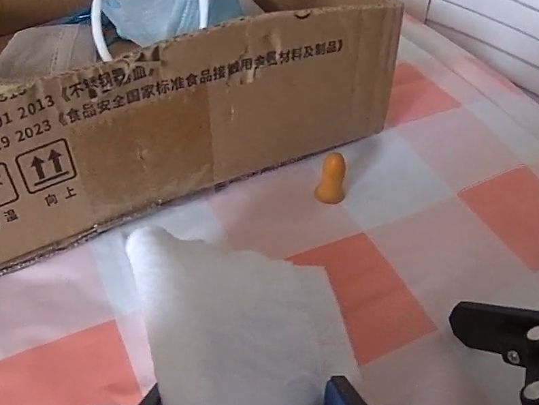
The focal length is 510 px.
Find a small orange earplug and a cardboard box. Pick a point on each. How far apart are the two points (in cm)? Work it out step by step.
Small orange earplug: at (331, 178), depth ≈ 22.0 cm
Cardboard box: at (137, 163), depth ≈ 19.5 cm
Gap across the image ≈ 8.0 cm
Depth gap = 22.0 - 19.5 = 2.5 cm
Total distance = √(gap across the image² + depth gap²) = √(8.0² + 2.5²) = 8.4 cm
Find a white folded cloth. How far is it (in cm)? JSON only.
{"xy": [234, 328], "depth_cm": 14.5}
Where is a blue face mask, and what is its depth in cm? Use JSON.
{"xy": [179, 1], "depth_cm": 18.2}
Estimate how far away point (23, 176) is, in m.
0.173
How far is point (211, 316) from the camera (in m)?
0.144
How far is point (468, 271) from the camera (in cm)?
20.1
